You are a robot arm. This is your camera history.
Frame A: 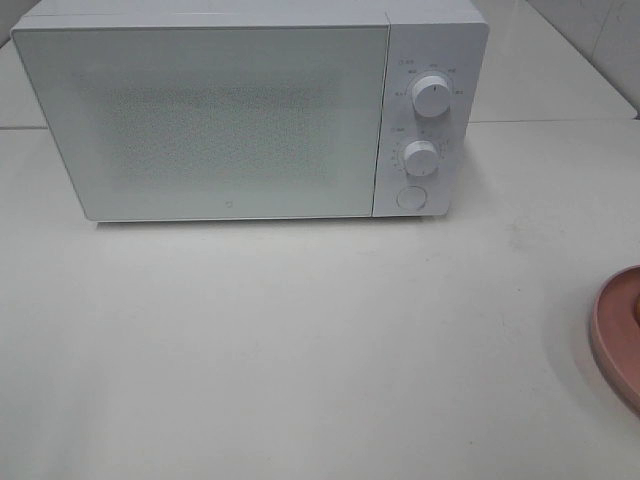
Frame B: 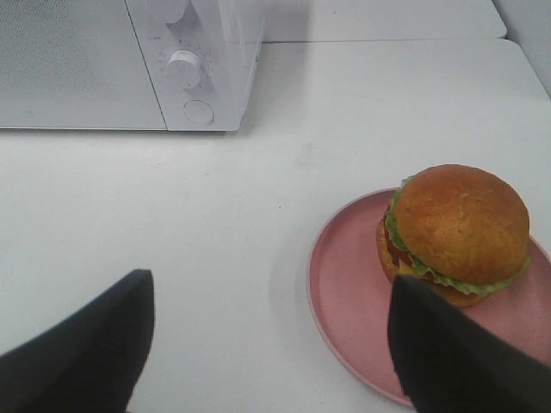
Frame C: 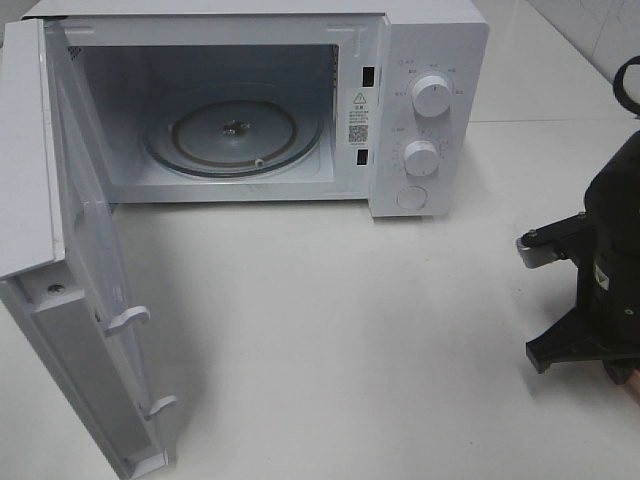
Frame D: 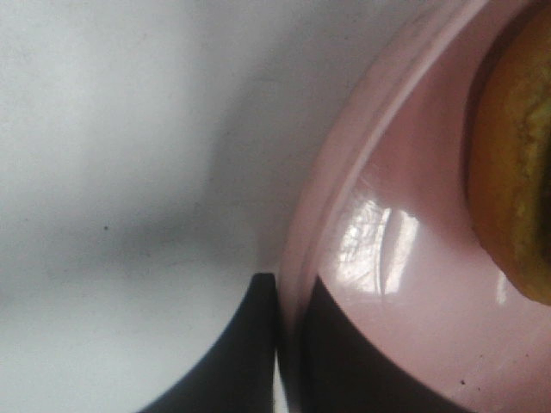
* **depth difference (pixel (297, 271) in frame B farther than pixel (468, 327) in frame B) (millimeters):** 312
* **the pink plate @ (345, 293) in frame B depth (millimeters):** 381
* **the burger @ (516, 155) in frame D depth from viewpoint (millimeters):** 110
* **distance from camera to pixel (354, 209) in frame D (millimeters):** 119
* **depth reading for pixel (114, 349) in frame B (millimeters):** 90
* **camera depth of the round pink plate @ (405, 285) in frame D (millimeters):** 136
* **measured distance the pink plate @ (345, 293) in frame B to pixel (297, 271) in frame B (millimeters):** 50
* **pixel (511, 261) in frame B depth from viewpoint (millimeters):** 309
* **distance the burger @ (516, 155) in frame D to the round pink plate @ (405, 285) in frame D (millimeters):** 51
